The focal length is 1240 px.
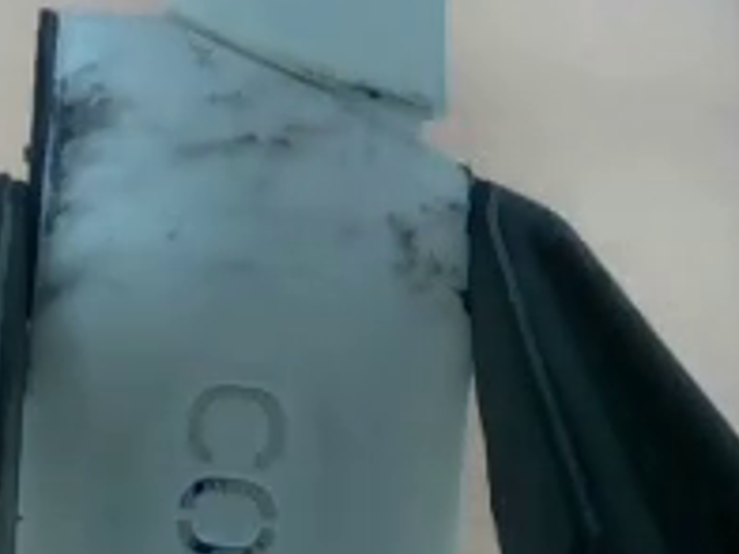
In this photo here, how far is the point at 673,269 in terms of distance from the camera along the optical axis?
44.4 centimetres

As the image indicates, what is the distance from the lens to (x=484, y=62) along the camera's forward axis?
1.538 feet

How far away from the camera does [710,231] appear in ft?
1.480

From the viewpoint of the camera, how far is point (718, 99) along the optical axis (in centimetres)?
47.0

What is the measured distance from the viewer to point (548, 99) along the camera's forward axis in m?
0.465

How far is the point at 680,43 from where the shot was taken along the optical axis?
0.478 meters
